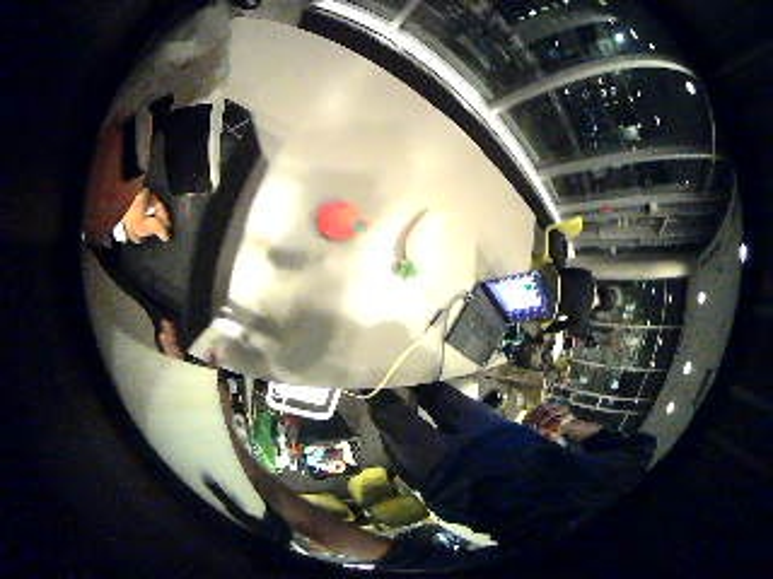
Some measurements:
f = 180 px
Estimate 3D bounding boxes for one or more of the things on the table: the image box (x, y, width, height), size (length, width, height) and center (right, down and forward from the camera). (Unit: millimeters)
- red tomato: [316, 200, 49, 41], [84, 76, 68], [-102, -139, 355] mm

